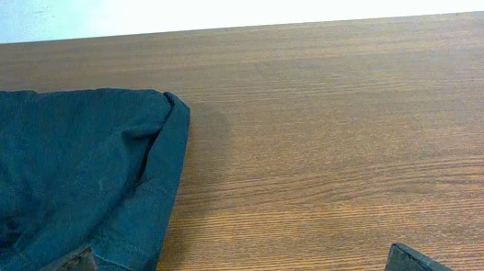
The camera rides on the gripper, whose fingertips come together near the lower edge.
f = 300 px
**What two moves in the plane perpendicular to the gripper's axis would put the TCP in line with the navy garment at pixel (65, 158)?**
It's 16.3 centimetres to the left and 5.0 centimetres down in the gripper's frame.

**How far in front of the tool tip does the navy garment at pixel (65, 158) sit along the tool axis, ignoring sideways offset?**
Estimated 17.2 centimetres.

